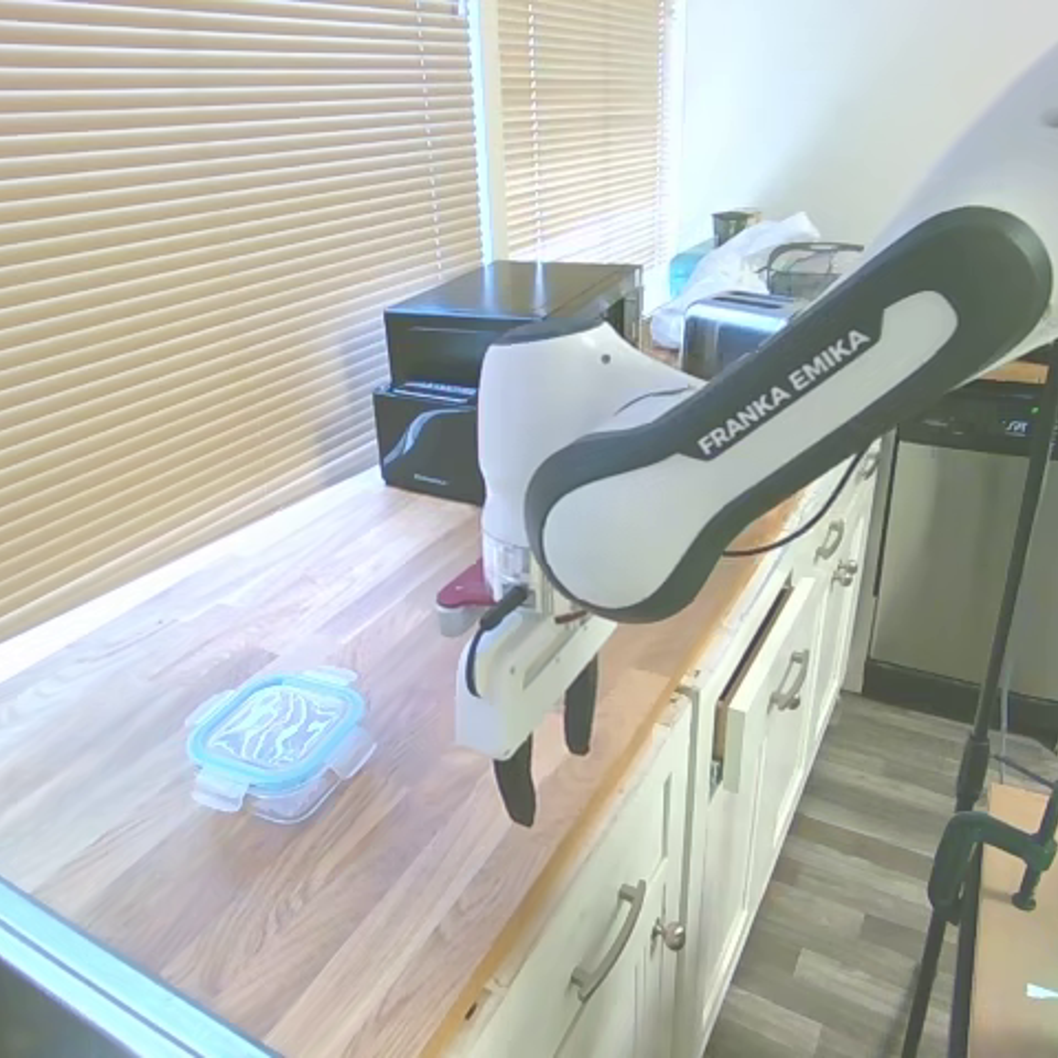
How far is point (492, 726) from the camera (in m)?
0.535
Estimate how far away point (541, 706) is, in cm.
58.2
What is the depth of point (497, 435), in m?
0.521
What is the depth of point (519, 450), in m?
0.515
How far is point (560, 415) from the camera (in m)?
0.503
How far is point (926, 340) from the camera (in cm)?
34.6
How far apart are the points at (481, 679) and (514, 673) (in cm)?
2.1
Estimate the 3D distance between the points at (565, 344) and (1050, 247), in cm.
23.7
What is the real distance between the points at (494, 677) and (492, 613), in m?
0.038
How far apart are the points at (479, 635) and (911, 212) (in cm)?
31.2
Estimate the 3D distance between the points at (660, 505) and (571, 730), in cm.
34.1
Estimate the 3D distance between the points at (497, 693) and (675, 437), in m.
0.211
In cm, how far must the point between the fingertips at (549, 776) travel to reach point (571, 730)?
4.3
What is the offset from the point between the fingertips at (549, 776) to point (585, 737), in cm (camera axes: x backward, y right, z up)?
-2.0, 2.9, 2.6
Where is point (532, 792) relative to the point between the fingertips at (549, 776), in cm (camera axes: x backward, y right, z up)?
5.4, -1.5, 0.4
